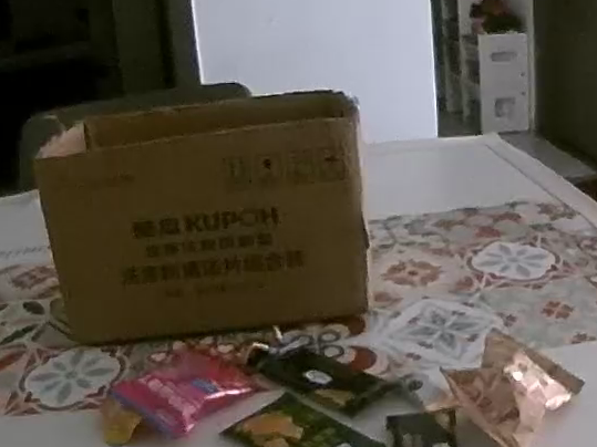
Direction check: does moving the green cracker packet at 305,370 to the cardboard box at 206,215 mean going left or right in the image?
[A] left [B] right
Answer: [A]
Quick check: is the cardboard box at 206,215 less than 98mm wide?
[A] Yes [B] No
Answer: [B]
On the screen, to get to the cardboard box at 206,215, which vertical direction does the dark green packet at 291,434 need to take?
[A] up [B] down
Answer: [A]
